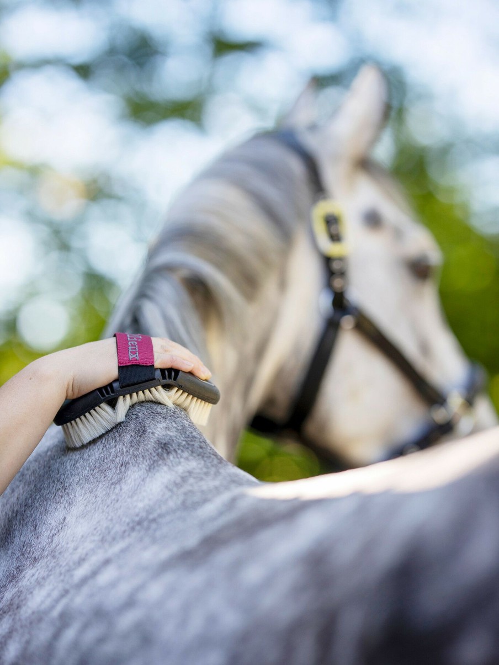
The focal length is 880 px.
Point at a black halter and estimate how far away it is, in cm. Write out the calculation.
Position in the image: (368, 329)
Opposite edges: (269, 135), (418, 448)
Apparent span = sqrt((418 - 269)^2 + (448 - 135)^2) = 347 px
Real span ≈ 51.9 cm
Distance = focal length * real span / apparent span = 880 * 51.9 / 347 = 131.6 cm
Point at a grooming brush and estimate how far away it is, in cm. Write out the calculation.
Position in the image: (133, 392)
Opposite edges: (54, 419), (211, 383)
Apparent span = sqrt((211 - 54)^2 + (419 - 383)^2) = 161 px
Real span ≈ 15.0 cm
Distance = focal length * real span / apparent span = 880 * 15.0 / 161 = 82.0 cm
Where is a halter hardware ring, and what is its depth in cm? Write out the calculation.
Position in the image: (327, 229)
Opposite edges: (323, 198), (335, 258)
Apparent span = sqrt((335 - 323)^2 + (258 - 198)^2) = 61 px
Real span ≈ 8.9 cm
Distance = focal length * real span / apparent span = 880 * 8.9 / 61 = 128.4 cm
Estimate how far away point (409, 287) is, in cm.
138.6
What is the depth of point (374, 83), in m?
1.397
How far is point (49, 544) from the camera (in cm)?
75.7
